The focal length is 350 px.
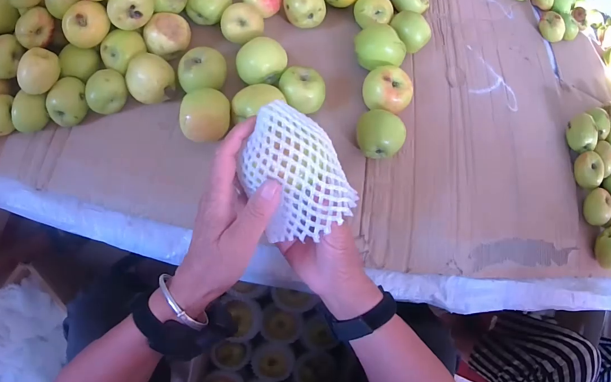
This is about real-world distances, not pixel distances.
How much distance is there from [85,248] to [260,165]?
0.69m

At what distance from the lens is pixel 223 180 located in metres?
0.26

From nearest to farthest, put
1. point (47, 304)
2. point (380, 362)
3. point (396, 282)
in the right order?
point (380, 362) < point (396, 282) < point (47, 304)

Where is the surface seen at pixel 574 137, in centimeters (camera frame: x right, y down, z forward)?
(48.5, -7.2, 47.4)

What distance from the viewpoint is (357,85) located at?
0.45 meters

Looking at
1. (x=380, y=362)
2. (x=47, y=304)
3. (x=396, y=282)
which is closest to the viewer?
(x=380, y=362)

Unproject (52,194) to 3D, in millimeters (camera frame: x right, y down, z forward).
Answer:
(-313, 14, 350)

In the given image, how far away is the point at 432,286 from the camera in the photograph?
401 millimetres

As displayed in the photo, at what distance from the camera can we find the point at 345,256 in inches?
11.53

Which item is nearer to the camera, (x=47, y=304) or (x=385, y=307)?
(x=385, y=307)

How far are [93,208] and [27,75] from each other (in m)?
0.18

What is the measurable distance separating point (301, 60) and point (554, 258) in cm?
48.5

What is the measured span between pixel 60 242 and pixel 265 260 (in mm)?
597

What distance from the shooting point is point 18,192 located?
1.117 feet

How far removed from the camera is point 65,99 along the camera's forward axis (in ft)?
1.11

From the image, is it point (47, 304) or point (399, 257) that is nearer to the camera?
point (399, 257)

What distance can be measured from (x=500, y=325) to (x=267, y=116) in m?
0.66

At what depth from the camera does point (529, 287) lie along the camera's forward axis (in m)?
0.42

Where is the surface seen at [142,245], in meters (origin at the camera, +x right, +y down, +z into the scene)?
(-0.188, 0.068, 0.371)

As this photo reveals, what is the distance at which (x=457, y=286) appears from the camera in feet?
1.32

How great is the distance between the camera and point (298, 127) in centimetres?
25.8

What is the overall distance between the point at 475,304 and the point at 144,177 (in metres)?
0.45
